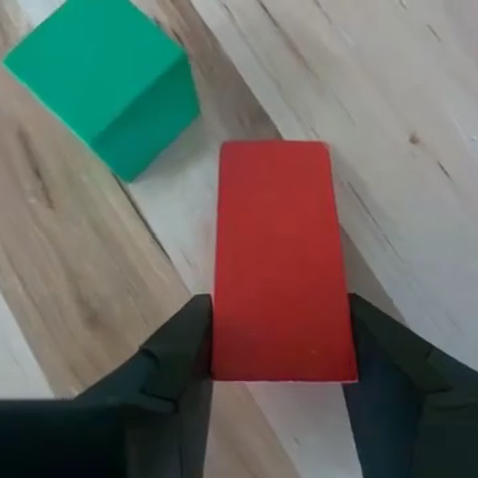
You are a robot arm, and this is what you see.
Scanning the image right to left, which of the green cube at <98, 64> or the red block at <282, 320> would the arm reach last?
the green cube
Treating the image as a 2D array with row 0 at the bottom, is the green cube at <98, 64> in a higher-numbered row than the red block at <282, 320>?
yes
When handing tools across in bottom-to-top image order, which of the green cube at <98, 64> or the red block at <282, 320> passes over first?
the red block
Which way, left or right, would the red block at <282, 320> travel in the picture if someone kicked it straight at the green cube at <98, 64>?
left
